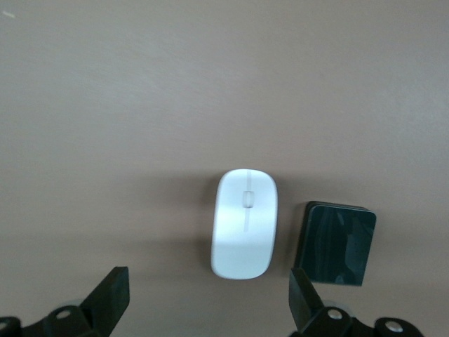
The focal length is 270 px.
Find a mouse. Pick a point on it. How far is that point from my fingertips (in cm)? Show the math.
Where the fingertips would meet: pixel (209, 274), depth ~ 16.4 cm
Mouse: pixel (245, 217), depth ~ 26.2 cm
Ahead = object depth - fingertip depth = 26.2 - 16.4 = 9.8 cm
Right of the fingertips ~ 2.9 cm
Down from the fingertips ~ -1.8 cm
Distance = sqrt(ahead**2 + right**2 + down**2) = sqrt(9.8**2 + 2.9**2 + (-1.8)**2) = 10.4 cm
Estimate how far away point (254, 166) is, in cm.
27.3
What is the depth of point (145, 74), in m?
0.250
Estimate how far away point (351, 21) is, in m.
0.261
